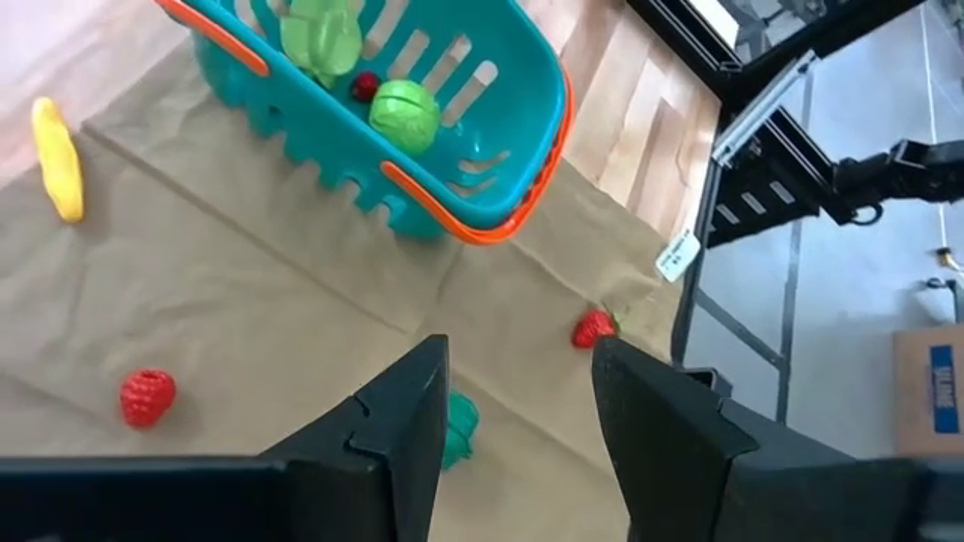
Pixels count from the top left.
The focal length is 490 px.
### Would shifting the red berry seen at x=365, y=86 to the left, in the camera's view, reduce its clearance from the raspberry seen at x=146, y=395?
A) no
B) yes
B

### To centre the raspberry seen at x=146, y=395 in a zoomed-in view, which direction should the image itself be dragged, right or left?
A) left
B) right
B

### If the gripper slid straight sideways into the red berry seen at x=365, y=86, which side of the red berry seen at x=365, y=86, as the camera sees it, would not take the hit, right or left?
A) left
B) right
A

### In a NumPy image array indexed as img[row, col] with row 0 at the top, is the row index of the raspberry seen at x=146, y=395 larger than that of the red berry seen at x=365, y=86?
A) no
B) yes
B

